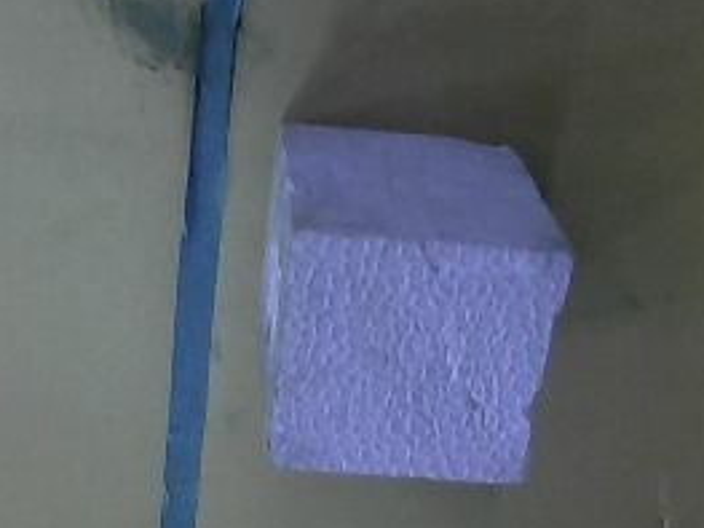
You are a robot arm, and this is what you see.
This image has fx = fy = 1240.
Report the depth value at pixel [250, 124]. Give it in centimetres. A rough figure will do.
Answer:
Roughly 30 centimeters
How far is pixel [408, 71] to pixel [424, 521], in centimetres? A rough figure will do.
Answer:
Roughly 13 centimeters
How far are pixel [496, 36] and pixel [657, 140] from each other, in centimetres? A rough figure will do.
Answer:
Roughly 5 centimeters
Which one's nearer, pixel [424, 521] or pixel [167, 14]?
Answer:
Pixel [167, 14]
